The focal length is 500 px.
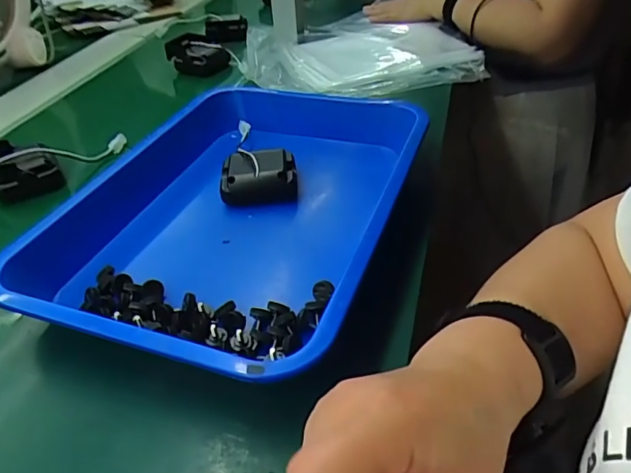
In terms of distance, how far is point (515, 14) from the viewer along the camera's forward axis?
0.780 metres

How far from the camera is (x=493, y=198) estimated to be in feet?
3.193

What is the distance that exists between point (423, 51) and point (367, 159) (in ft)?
0.962

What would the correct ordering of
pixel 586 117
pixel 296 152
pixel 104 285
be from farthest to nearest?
pixel 586 117 → pixel 296 152 → pixel 104 285

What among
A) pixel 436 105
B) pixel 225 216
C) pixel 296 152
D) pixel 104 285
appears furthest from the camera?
pixel 436 105

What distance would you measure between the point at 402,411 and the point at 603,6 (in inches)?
32.44

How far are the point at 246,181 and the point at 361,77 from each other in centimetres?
32.2

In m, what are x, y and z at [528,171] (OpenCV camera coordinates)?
(0.410, -0.126, 0.972)

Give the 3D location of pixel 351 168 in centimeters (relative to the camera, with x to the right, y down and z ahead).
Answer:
(3.8, -7.2, 53.5)

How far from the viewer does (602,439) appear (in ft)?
0.710

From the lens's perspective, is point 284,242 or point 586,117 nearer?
point 284,242

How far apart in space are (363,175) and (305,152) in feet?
0.261

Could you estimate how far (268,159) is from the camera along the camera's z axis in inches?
18.97

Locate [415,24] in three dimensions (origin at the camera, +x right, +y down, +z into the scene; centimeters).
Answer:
(16.5, -35.0, 83.3)

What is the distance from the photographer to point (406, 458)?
0.563 feet

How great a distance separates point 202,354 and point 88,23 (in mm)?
892

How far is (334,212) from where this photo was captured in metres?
0.495

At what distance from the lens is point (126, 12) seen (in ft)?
3.259

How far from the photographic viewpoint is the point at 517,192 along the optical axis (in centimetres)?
98.9

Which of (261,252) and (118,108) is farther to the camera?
(118,108)

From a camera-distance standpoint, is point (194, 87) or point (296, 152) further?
point (194, 87)

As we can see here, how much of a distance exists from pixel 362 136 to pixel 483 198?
490 mm

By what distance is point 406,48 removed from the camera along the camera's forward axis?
76.7 cm
